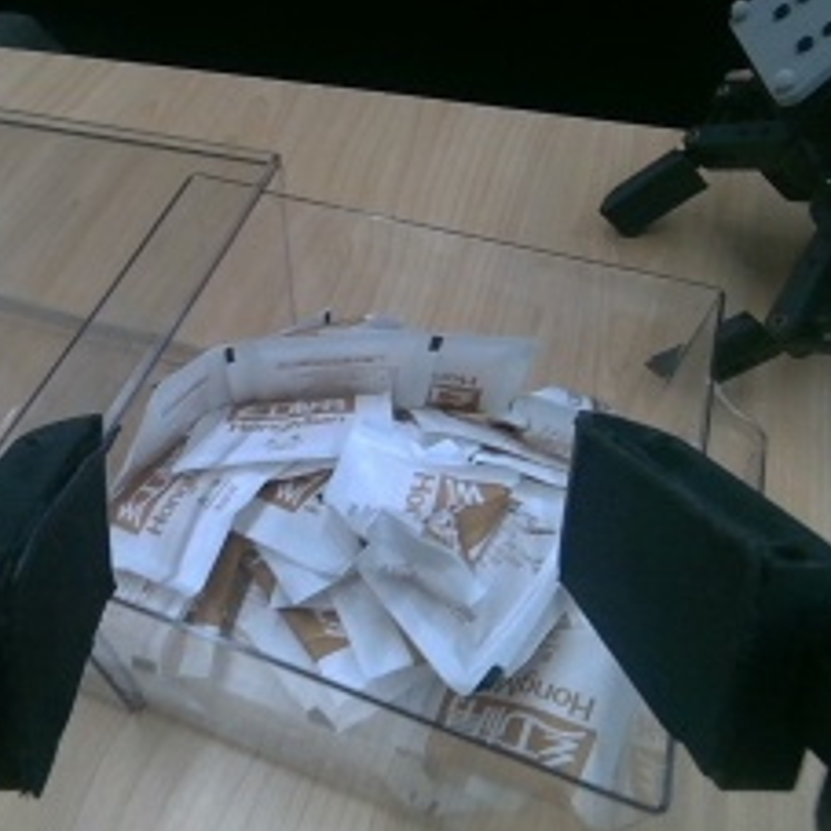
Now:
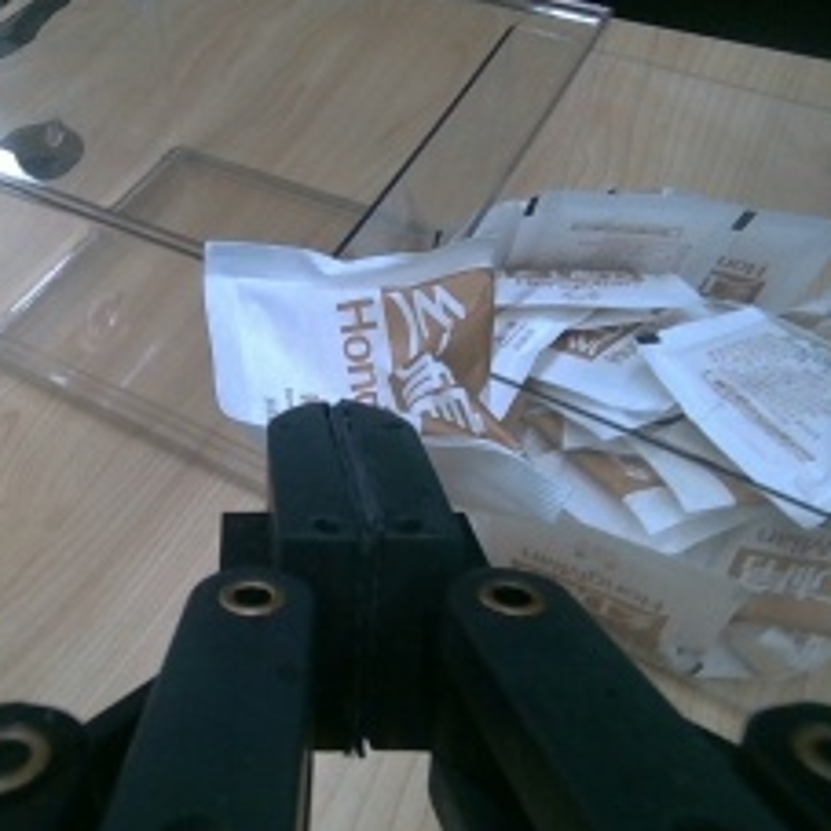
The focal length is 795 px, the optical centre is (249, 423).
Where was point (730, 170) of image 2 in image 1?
[421, 292]
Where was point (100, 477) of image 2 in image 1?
out of view
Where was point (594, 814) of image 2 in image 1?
on the gripper
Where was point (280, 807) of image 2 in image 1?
on the gripper
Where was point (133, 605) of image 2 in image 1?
out of view
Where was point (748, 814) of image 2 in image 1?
on the gripper
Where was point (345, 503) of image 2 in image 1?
on the gripper
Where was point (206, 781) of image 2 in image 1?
on the gripper
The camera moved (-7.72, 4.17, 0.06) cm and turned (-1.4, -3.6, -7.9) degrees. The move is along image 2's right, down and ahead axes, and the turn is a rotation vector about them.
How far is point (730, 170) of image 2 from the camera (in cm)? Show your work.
Match in image 1: (421, 292)
Lens distortion: small
With the camera's turn undone = (421, 292) rotated by (1.4, 3.6, 7.9) degrees = (493, 299)
Disparity in x = 493 - 730 = -237 px
Pixels from centre = 493 - 249 = 244 px
Depth = (focal length * move right - pixels from centre * move ahead) / disparity = (795 * (-7.72) - 244 * 0.06) / (-237) = (-6137.4 - 14.64) / (-237) = -6152.04 / (-237) = 26.0 cm
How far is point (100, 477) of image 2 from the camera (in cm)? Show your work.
Match in image 1: out of view, so can't triangulate
Depth by eye: about 29.0 cm
